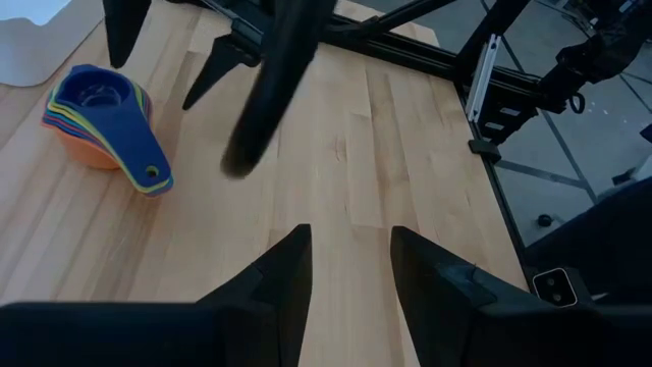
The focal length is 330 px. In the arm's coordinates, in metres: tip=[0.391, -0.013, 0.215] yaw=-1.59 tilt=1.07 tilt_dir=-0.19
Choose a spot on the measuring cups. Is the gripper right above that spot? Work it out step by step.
Measuring cups: at (100, 121)
Where the gripper would land: below the image
Gap right in the image ≈ -0.169 m
Gap up in the image ≈ 0.160 m
Image right, in the arm's axes = (cos(yaw), sin(yaw)) = (cos(-1.59), sin(-1.59)) = (-0.019, -1.000)
Image up, in the arm's axes = (-sin(yaw), cos(yaw)) = (1.000, -0.019)
Move = gap right × image right + gap up × image up = -0.169 × (-0.019, -1.000) + 0.160 × (1.000, -0.019) = (0.163, 0.166) m
New position = tip + move = (0.391, -0.013) + (0.163, 0.166) = (0.554, 0.153) m
Length of the move = √(0.163² + 0.166²) = 0.233 m
Lined up (within 0.02 m)? 0.233 ≥ 0.02, so no
